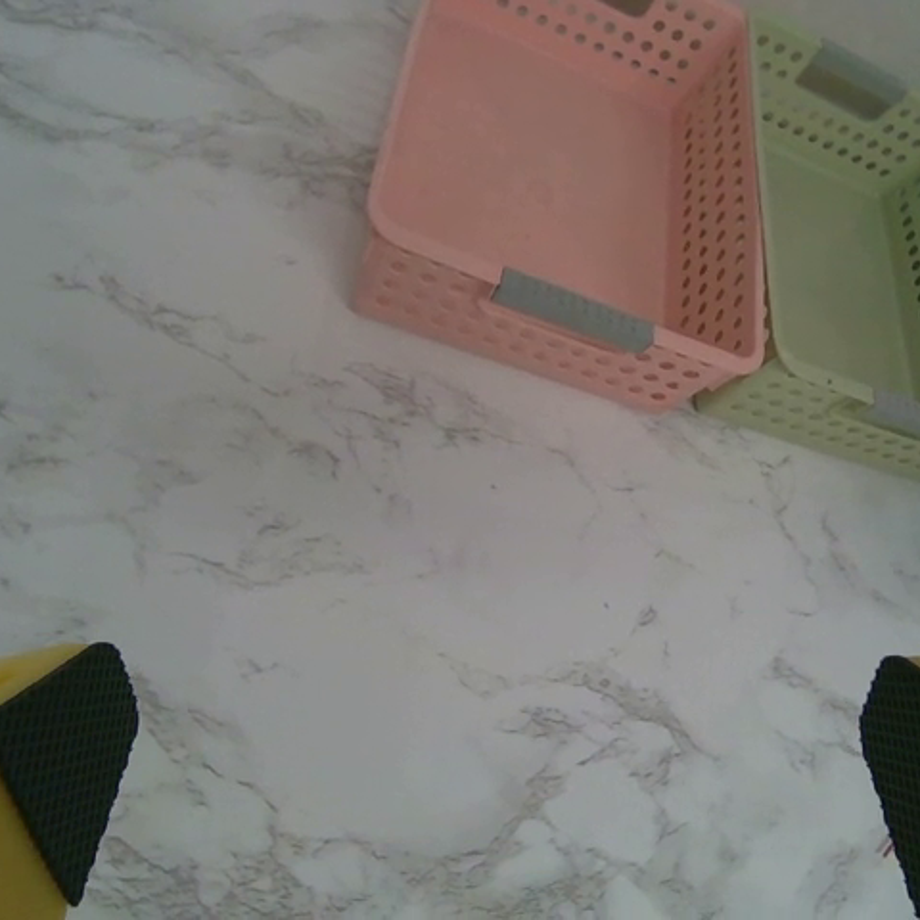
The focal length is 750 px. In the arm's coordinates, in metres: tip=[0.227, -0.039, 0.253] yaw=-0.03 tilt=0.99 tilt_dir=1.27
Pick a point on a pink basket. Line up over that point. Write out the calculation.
Pink basket: at (564, 192)
Where the gripper would land: (271, 762)
Offset right in the picture ≈ 0.137 m
Offset up in the picture ≈ 0.346 m
Picture right, in the arm's axes = (cos(yaw), sin(yaw)) = (cos(-0.03), sin(-0.03)) = (1.000, -0.030)
Picture up, in the arm's axes = (-sin(yaw), cos(yaw)) = (0.030, 1.000)
Move = offset right * picture right + offset up * picture up = 0.137 * (1.000, -0.030) + 0.346 * (0.030, 1.000) = (0.147, 0.342) m
Goal = tip + move = (0.227, -0.039) + (0.147, 0.342) = (0.374, 0.303) m
Length of the move = sqrt(0.147^2 + 0.342^2) = 0.372 m
Lined up to begin with (within 0.02 m)? 0.372 >= 0.02, so no
